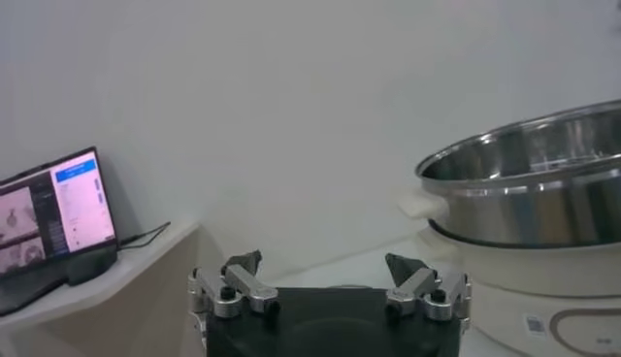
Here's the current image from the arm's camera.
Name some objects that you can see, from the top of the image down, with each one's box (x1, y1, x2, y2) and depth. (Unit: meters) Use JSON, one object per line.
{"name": "stainless steel steamer pot", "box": [402, 100, 621, 248], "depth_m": 0.267}
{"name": "black laptop", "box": [0, 147, 117, 315], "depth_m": 0.783}
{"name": "white electric cooker", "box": [417, 228, 621, 357], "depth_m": 0.299}

